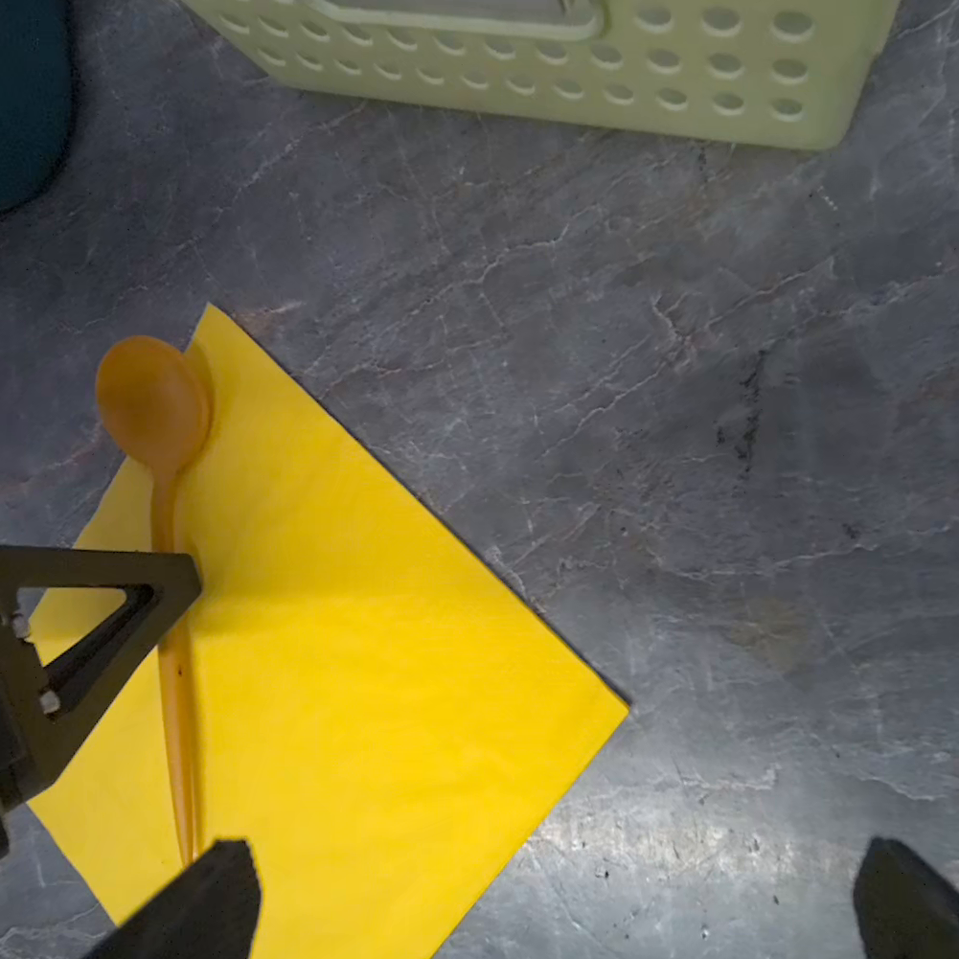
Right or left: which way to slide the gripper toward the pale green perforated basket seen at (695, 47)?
right
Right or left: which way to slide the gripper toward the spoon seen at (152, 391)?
left
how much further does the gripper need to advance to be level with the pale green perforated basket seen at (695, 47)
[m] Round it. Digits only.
0.10
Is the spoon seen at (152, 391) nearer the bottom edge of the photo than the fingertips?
no
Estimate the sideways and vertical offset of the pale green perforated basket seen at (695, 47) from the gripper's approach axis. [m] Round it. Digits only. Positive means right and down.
0.03, -0.11
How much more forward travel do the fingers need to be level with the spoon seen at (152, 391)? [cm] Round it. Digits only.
17
